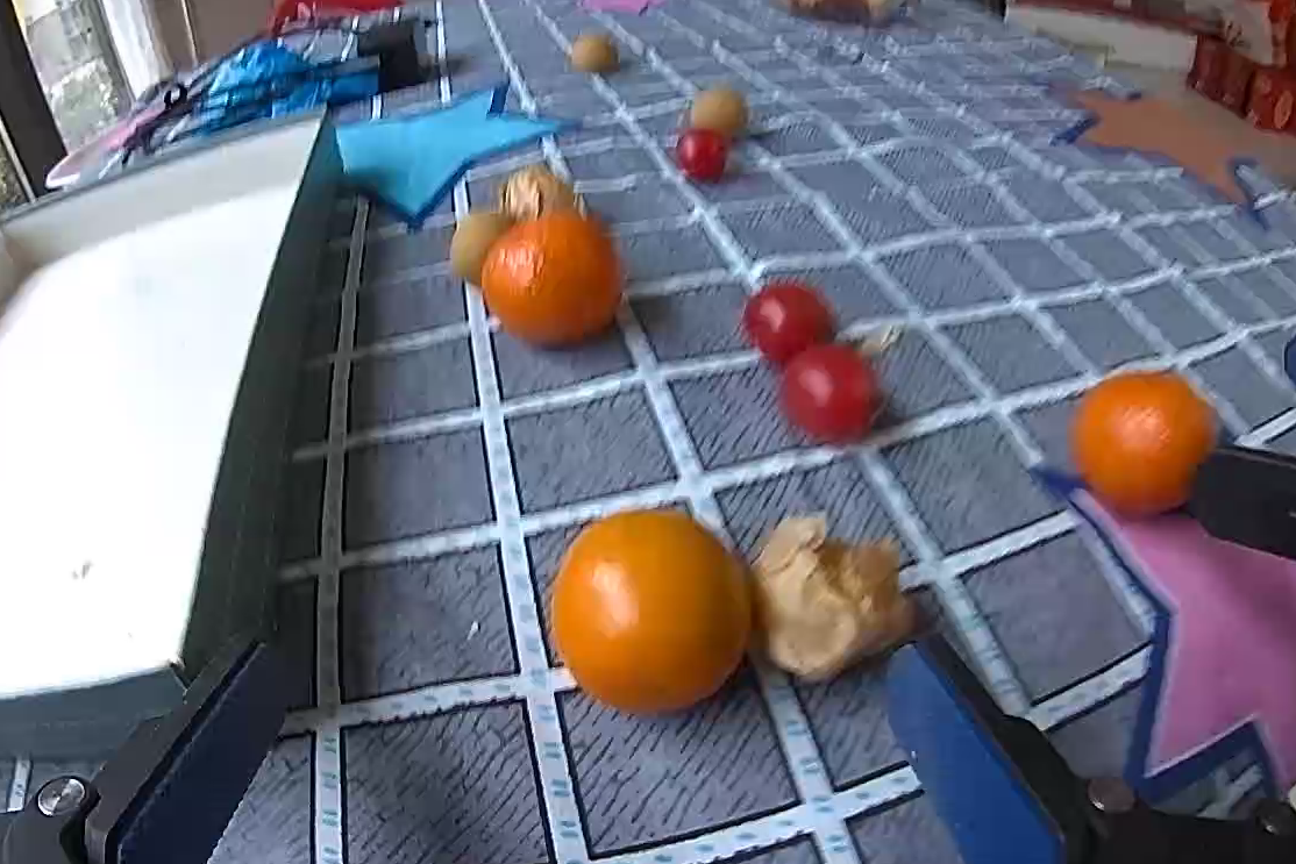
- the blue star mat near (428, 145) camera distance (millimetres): 327
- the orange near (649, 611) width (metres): 0.034
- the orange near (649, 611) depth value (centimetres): 10.7
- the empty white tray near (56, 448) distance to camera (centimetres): 19.2
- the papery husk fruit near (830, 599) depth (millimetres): 110
